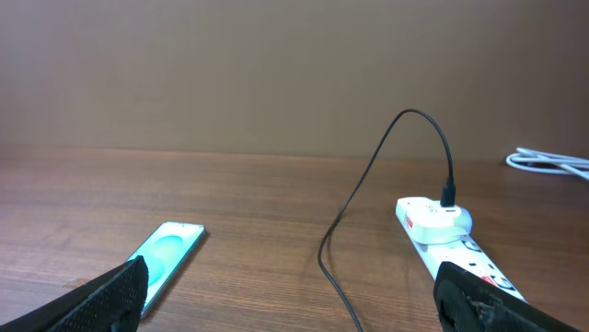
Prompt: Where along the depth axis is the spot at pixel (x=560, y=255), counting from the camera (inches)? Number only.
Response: 14.1

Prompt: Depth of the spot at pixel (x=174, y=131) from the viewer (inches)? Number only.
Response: 26.9

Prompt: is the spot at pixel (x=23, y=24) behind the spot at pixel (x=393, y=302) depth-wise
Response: yes

